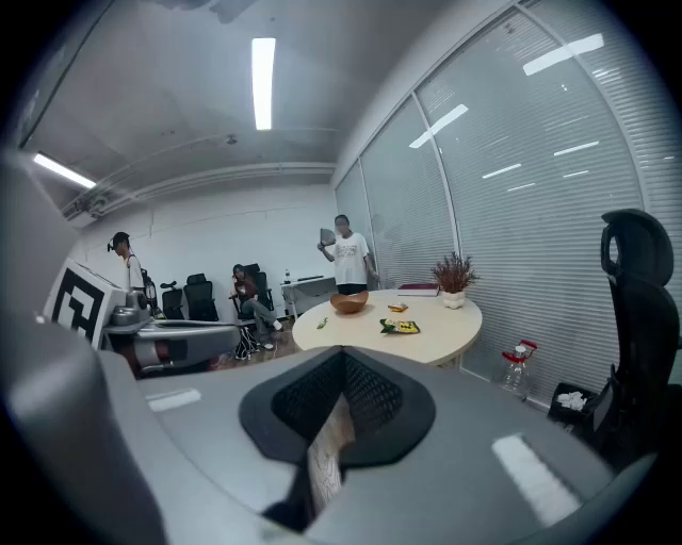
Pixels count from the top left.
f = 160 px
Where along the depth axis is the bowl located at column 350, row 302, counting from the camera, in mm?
829mm or so.

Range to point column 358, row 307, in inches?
It's about 33.9in away.

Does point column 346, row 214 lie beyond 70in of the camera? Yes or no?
Yes

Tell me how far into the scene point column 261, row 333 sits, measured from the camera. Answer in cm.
I'd estimate 197.0cm.

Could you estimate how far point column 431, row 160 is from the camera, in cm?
99.8cm, roughly.

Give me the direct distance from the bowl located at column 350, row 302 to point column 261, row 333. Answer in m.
Approximately 1.770m.

